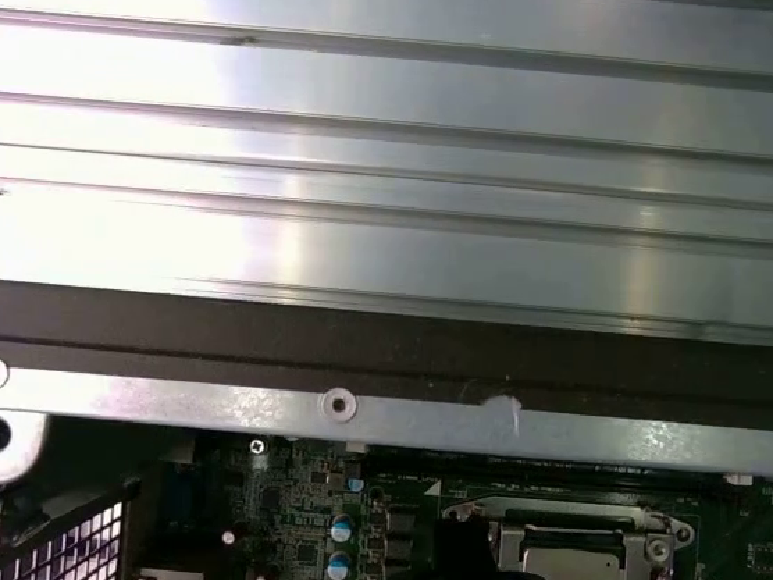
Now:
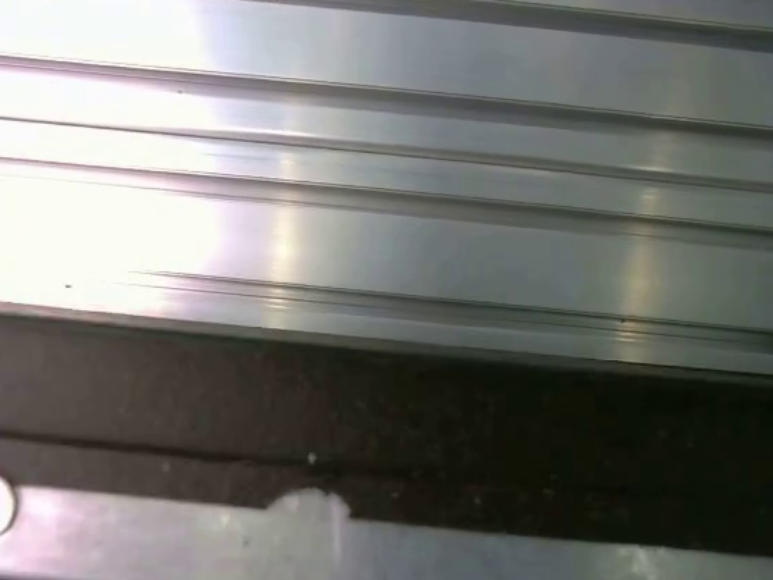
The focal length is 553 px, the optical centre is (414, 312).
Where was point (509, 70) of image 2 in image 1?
[530, 107]
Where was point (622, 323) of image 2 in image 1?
[626, 321]
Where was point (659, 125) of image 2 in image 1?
[658, 153]
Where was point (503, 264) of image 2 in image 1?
[526, 271]
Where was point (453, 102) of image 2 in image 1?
[483, 134]
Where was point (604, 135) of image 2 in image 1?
[611, 162]
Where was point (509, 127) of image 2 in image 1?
[530, 155]
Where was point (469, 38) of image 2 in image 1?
[496, 80]
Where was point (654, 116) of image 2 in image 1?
[653, 145]
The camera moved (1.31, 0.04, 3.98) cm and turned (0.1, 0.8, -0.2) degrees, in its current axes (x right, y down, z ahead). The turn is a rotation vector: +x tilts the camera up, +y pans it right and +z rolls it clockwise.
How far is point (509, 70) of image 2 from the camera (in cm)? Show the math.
In image 1: (530, 107)
Lens distortion: small
Corrected for the turn = (530, 107) rotated by (-0.1, -0.8, 0.2) degrees = (523, 109)
Shift in y = 109 - 70 = 39 px
Pixels from centre = 109 - 312 = -203 px
Depth = (focal length * move down - pixels from centre * move ahead) / shift = (553 * 0.04 - (-203) * 3.98) / 39 = (22.12 - (-807.94)) / 39 = 830.06 / 39 = 21.3 cm
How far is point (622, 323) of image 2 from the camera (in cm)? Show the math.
In image 1: (626, 321)
Lens distortion: small
Corrected for the turn = (626, 321) rotated by (-0.1, -0.8, 0.2) degrees = (617, 323)
Shift in x = 617 - 622 = -5 px, too small to triangulate
Depth by eye ~ 21.6 cm
